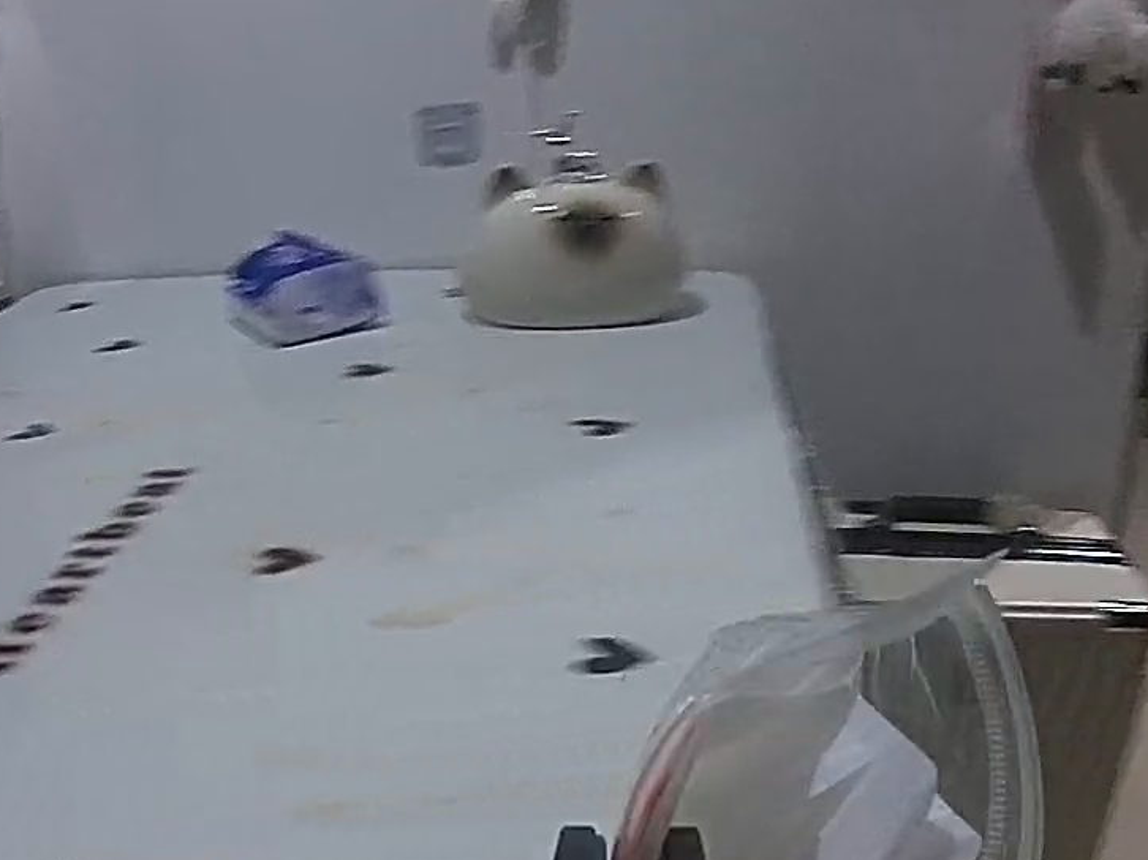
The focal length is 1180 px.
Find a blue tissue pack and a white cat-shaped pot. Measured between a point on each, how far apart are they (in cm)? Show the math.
Blue tissue pack: at (296, 286), depth ≈ 83.0 cm
White cat-shaped pot: at (585, 244), depth ≈ 84.2 cm
Offset across the image ≈ 21.6 cm
Depth offset = 84.2 − 83.0 = 1.2 cm
Total distance = √(offset across the image² + depth offset²) = √(21.6² + 1.2²) = 21.6 cm
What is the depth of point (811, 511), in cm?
58.2
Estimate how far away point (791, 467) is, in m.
0.63
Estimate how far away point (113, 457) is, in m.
0.65
